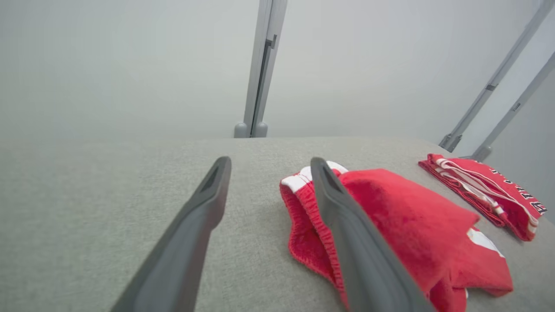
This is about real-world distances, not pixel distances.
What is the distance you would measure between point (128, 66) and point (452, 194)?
0.706 metres

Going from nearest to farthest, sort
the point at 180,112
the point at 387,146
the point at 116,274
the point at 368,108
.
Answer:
the point at 116,274 → the point at 387,146 → the point at 180,112 → the point at 368,108

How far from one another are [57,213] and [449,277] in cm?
36.7

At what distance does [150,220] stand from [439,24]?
950 millimetres

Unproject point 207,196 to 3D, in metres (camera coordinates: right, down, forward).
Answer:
(-0.026, 0.018, 0.078)

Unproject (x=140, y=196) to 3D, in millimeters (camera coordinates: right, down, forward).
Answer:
(-151, 53, 231)

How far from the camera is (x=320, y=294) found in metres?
0.181

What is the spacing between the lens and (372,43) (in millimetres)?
650

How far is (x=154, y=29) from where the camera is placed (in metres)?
0.457

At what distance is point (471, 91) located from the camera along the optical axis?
0.938 metres

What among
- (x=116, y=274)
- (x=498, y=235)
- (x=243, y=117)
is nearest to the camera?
(x=116, y=274)

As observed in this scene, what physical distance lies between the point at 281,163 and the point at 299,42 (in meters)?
0.405

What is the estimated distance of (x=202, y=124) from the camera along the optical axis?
0.625m

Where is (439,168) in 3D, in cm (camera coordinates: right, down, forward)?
(29.5, 3.7, 37.9)

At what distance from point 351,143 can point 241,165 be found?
25.0 cm

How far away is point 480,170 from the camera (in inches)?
15.77

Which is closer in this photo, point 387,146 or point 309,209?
point 309,209

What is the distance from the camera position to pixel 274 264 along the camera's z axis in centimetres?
19.5

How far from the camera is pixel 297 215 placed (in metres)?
0.196

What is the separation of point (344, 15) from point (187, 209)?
0.670 m

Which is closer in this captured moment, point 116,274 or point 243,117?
point 116,274

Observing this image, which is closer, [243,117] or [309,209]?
[309,209]

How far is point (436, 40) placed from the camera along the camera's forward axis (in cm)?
71.5
